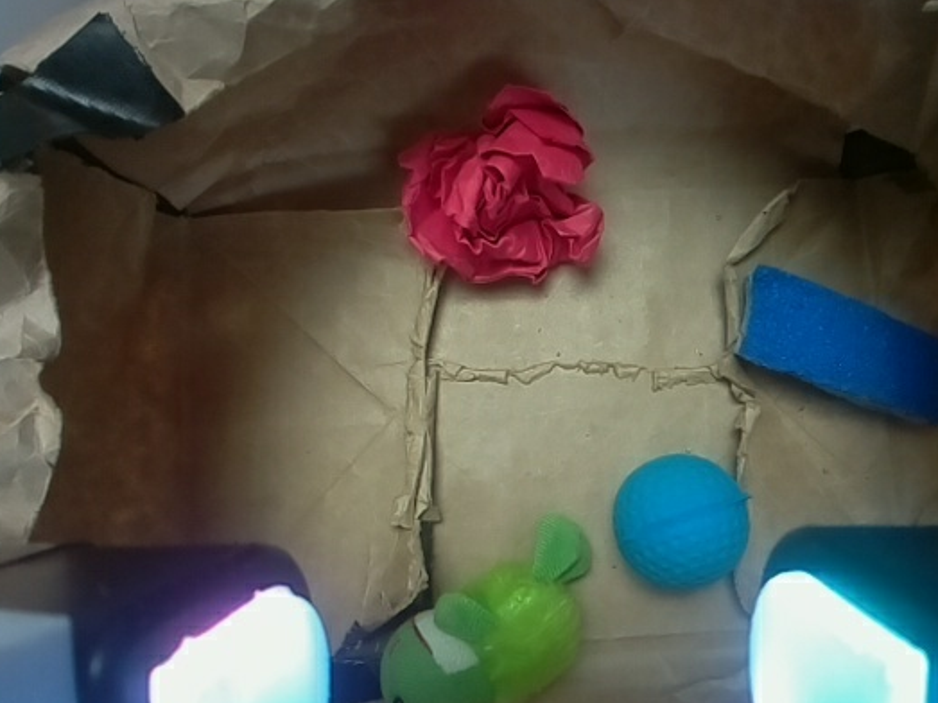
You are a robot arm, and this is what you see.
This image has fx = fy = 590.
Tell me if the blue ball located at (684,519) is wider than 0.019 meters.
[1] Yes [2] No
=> [1]
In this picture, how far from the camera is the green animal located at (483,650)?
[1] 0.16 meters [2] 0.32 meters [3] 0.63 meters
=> [1]
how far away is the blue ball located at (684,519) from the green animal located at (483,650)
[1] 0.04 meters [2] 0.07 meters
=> [2]
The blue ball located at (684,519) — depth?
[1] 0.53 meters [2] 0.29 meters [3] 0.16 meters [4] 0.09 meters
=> [3]
